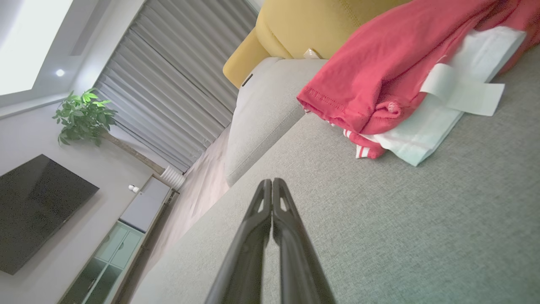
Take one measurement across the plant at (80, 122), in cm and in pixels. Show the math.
Real span: about 81.0 cm
Endpoints: (62, 143), (102, 100)
Span in pixels = sqrt((102 - 62)^2 + (143 - 100)^2) = 59 px
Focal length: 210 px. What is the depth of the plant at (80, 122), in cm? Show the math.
Distance = focal length * real span / span in pixels = 210 * 81.0 / 59 = 288.3 cm
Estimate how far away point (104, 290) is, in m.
1.760
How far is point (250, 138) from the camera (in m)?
0.723
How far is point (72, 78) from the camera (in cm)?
323.0
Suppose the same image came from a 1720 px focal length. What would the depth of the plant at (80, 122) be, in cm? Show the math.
Distance = focal length * real span / span in pixels = 1720 * 81.0 / 59 = 2361.4 cm
